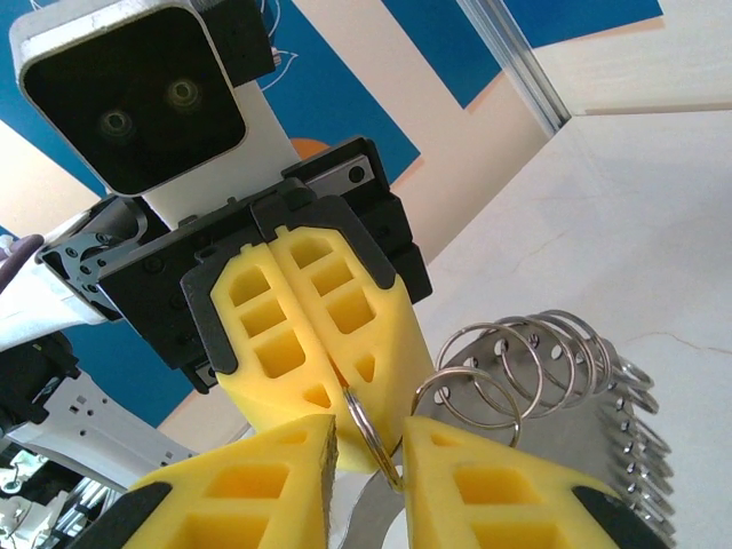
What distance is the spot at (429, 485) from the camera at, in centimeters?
It's 6.5 centimeters away.
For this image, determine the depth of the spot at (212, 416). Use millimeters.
I'd say 832 millimeters.
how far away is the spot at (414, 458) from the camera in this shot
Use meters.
0.075 meters from the camera.
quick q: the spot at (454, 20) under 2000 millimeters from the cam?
Yes.
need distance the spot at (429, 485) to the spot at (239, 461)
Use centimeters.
Straight line: 3.0 centimeters.
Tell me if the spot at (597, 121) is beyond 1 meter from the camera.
No.
